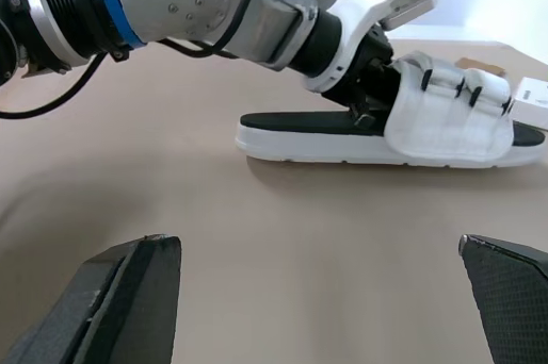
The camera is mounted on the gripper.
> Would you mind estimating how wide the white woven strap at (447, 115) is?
68 millimeters.
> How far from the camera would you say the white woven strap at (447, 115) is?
317 millimeters.
